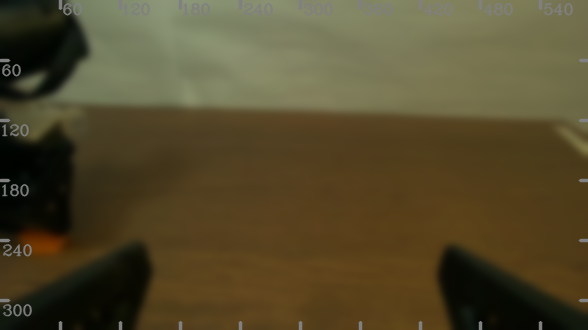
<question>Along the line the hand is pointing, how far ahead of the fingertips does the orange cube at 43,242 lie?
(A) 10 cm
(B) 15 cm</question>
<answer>B</answer>
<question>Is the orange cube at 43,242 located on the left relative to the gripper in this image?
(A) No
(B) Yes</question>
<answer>B</answer>
